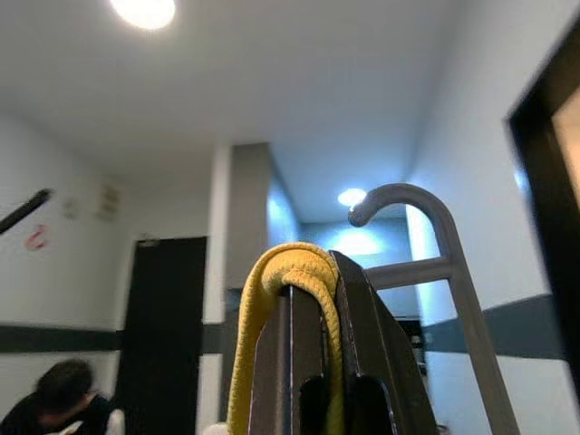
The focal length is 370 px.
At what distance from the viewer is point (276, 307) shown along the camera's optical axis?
0.259ft

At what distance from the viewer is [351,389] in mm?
65

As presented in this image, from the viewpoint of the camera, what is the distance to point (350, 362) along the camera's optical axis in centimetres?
6.7

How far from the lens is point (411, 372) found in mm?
67

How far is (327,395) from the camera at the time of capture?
0.066 metres

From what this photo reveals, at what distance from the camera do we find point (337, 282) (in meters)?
0.083

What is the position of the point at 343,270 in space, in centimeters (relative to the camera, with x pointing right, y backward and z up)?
(1.3, -8.6, -1.3)

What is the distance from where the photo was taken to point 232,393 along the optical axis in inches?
3.55

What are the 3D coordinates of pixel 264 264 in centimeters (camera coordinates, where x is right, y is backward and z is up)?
(-0.6, -9.4, -1.3)

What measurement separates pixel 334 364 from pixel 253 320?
2.6 centimetres

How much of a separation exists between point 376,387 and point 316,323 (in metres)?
0.016

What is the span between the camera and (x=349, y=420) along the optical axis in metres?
0.066

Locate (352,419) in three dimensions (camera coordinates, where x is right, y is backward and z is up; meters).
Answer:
(0.011, -0.065, -0.037)

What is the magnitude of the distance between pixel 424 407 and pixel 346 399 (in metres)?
0.013

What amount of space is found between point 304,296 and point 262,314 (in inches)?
0.69

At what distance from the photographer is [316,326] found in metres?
0.072
